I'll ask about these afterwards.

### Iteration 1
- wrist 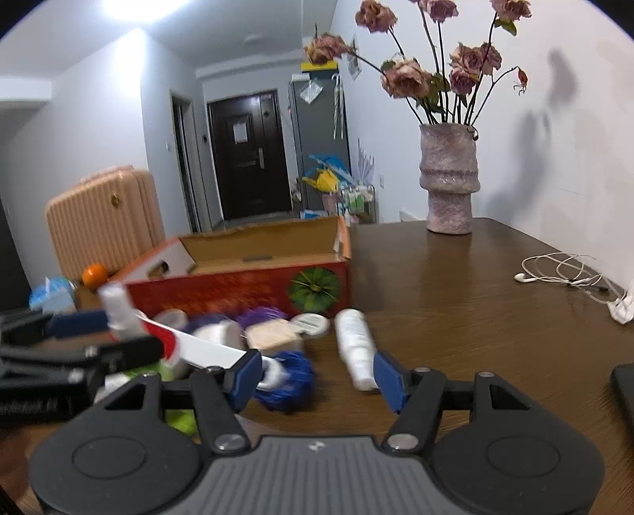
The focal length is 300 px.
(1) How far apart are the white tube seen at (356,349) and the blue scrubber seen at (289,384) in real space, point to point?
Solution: 2.7 inches

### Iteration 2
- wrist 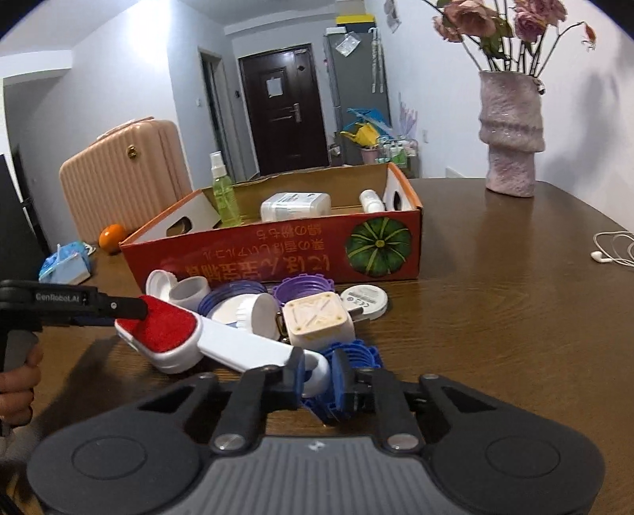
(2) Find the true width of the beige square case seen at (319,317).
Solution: 1.7 inches
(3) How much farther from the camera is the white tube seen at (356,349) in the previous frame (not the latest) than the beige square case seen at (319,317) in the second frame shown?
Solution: 2.1 inches
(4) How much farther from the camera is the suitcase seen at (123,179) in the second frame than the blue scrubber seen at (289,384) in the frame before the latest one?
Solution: 10.5 inches
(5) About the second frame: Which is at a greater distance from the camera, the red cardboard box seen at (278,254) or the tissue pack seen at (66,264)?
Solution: the tissue pack
